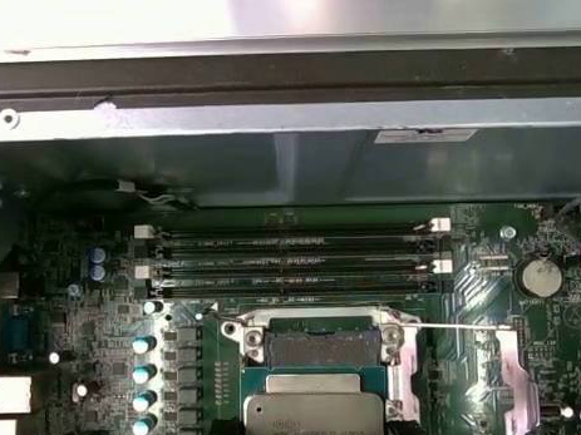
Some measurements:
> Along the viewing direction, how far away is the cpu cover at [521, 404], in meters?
0.195 meters.
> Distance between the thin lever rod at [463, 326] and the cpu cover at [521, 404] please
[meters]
0.061 meters.
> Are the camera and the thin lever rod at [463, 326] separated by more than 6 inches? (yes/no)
Yes.
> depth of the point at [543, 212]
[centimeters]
26.2 centimeters.
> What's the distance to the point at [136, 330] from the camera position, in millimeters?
254 millimeters.
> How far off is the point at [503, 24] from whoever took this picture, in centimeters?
29.5 centimeters.
